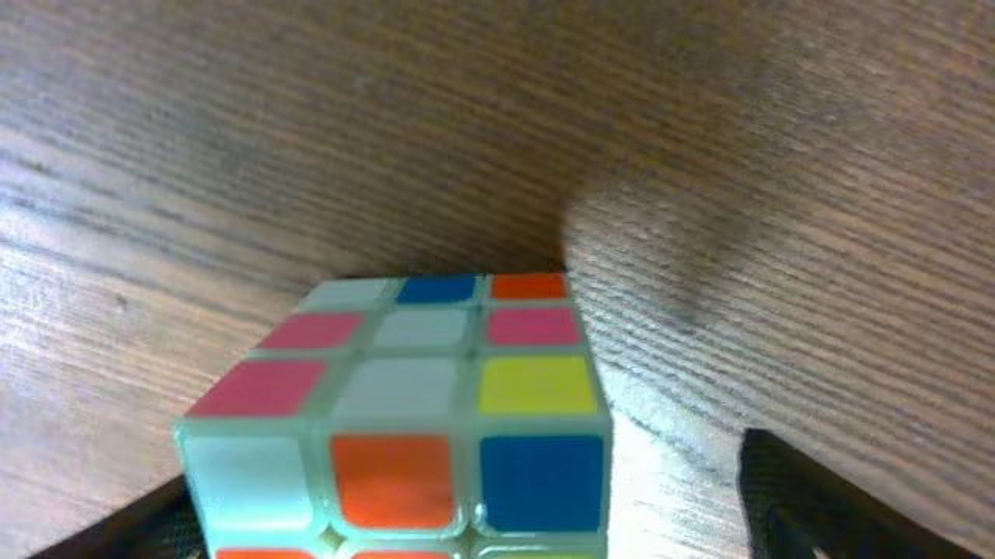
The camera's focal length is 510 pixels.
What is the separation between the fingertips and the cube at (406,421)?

It's 3.8 centimeters.

